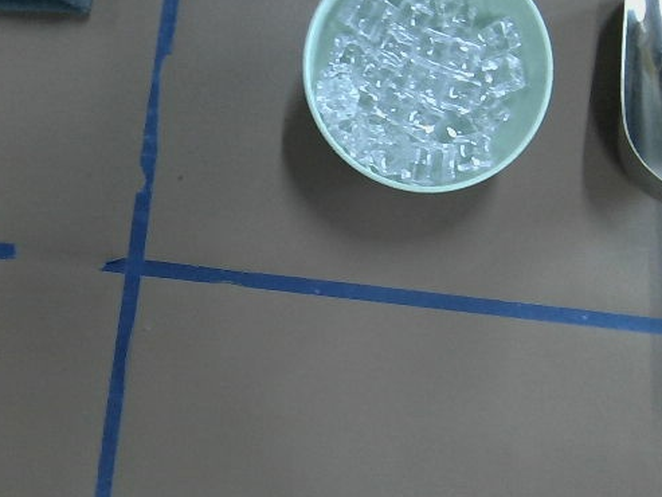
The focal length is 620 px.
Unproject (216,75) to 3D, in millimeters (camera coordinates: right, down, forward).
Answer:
(-71, -107, 384)

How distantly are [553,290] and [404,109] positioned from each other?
15.0cm

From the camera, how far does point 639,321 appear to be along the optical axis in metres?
0.400

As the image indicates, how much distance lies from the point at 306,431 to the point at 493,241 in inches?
6.55

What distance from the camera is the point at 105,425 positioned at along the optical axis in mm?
371

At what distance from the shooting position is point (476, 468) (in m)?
0.388

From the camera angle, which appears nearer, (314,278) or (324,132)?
(324,132)

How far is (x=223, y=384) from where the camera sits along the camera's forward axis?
378 mm

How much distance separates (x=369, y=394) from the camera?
38.5 centimetres

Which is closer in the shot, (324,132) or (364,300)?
(324,132)

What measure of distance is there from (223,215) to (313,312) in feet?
0.268

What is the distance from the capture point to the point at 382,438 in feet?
1.260

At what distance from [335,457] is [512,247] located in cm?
17.1

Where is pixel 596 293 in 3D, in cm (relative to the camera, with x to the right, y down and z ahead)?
(16.8, 2.9, 39.8)

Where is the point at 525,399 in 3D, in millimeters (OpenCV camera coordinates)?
(122, 95, 392)

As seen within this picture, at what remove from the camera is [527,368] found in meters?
0.393

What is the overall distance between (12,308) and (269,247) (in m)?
0.160

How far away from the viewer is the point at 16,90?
1.225ft

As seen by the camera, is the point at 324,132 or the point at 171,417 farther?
the point at 171,417

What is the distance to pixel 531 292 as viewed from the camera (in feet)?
1.296

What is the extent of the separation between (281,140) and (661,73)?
0.233 m
